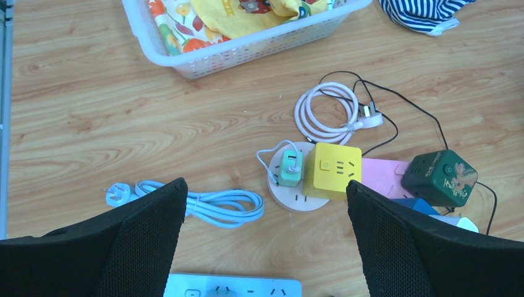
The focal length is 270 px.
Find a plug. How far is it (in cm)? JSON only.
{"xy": [372, 117], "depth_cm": 40.5}
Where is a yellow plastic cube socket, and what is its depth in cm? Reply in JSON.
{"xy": [333, 160], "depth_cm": 32.6}
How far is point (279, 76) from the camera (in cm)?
46.1
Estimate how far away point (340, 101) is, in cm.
44.8
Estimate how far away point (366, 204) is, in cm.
11.9
